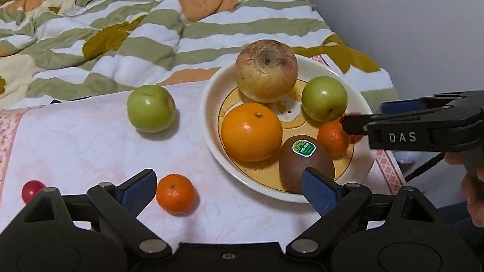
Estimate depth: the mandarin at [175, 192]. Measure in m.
0.211 metres
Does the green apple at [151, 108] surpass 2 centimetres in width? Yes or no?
yes
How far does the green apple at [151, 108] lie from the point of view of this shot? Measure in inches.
9.9 inches
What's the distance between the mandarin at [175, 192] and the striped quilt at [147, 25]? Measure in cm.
56.1 centimetres
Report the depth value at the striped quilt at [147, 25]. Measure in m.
0.646 metres
